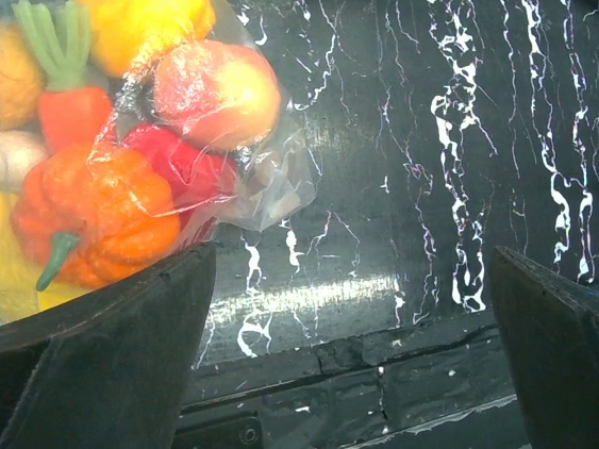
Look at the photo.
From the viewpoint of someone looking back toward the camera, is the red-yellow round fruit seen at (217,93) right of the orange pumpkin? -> no
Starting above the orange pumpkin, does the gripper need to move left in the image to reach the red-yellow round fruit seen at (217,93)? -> no
